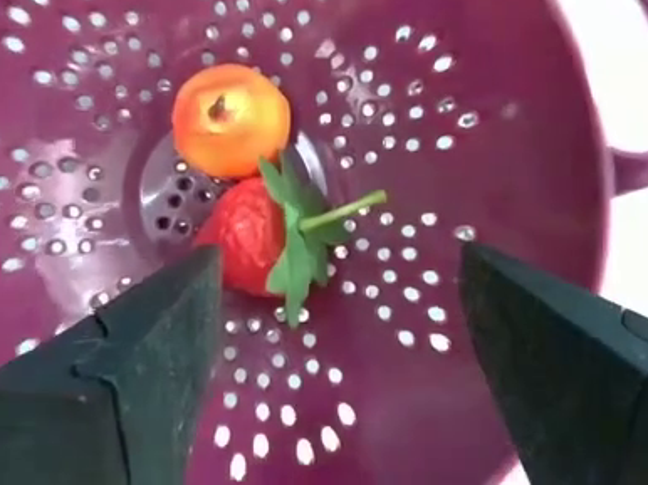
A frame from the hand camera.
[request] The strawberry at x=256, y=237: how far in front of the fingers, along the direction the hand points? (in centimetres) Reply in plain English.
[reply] For the fingertips to be even with the strawberry at x=256, y=237, the arm must advance 3.0 cm.
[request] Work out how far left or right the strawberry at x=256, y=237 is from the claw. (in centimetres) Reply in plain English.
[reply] The side offset from the fingertips to the strawberry at x=256, y=237 works out to 2.2 cm to the left.
